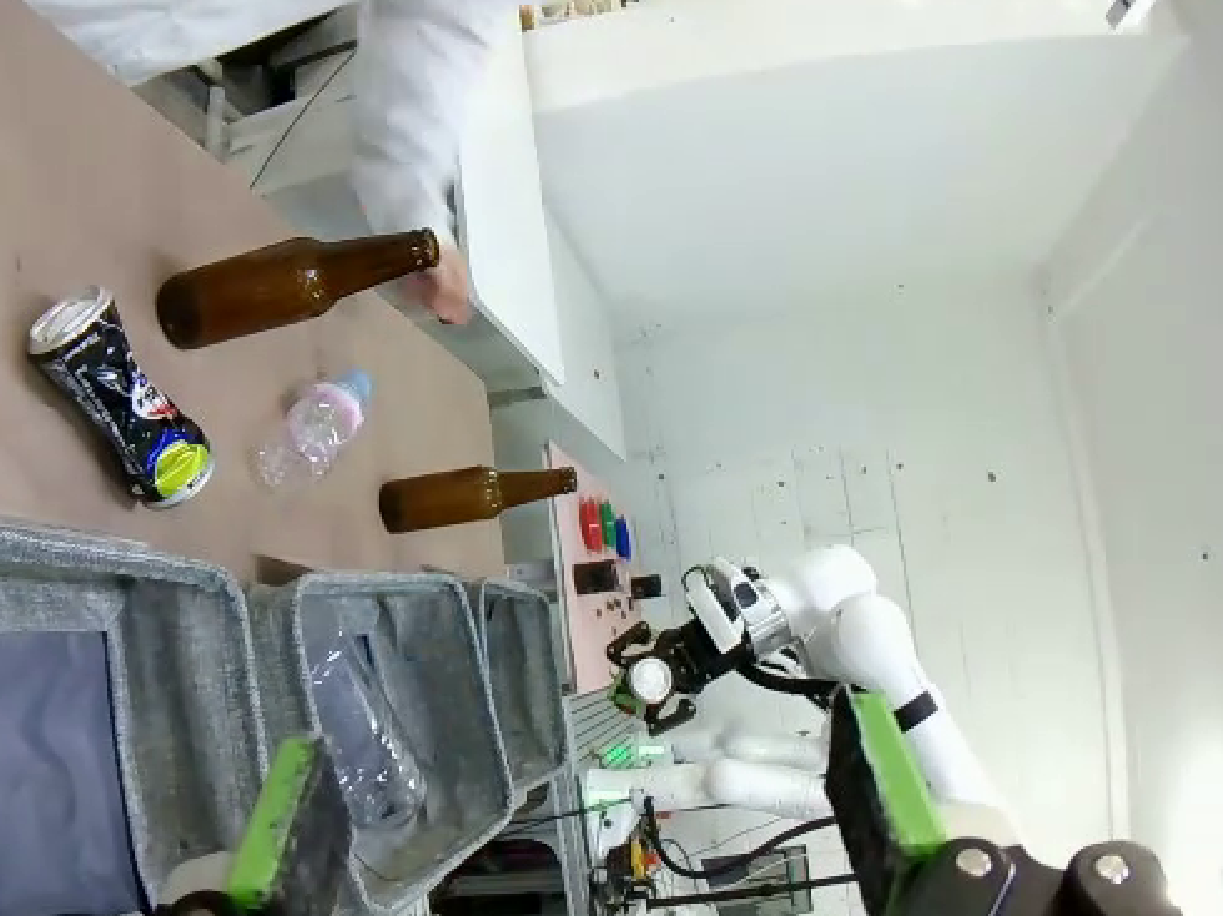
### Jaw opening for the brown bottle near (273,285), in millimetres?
51 millimetres

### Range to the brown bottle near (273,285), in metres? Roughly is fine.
0.54 metres

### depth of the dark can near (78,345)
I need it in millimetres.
419 millimetres

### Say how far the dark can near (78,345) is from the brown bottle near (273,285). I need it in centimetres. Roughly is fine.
15 centimetres

